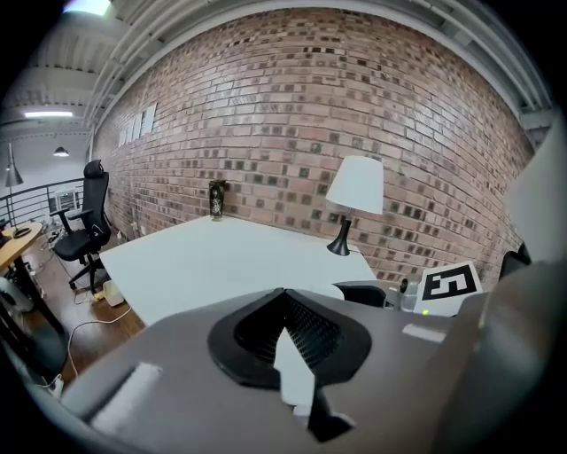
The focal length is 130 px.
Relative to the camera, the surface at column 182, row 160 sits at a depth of 29.1 inches.
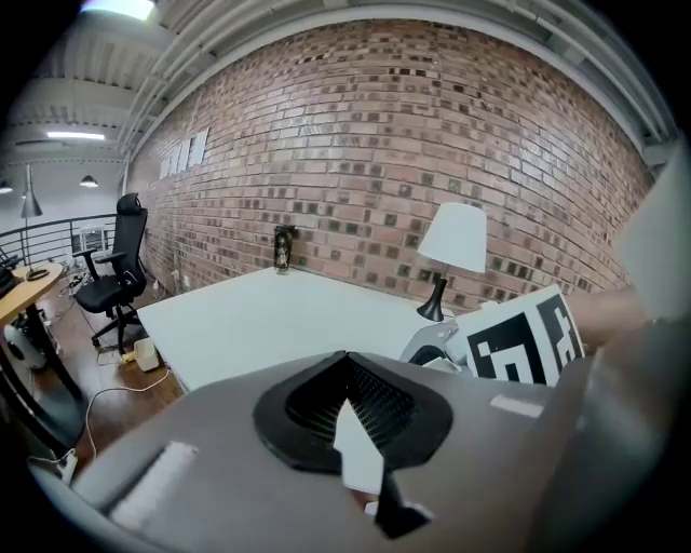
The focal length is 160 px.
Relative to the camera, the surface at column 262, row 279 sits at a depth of 22.9 inches.
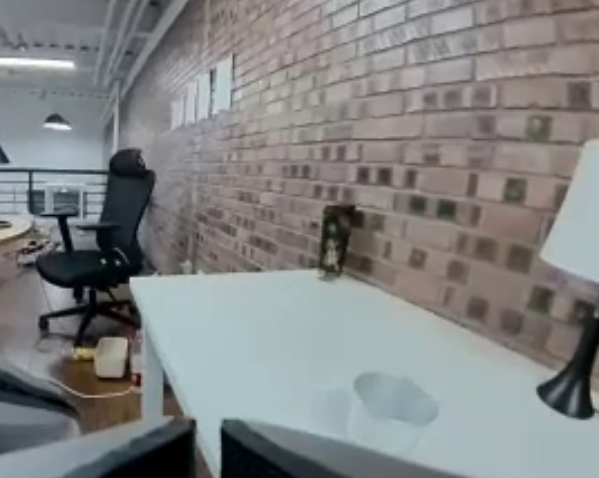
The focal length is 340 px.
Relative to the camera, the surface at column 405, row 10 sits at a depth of 32.4 inches.
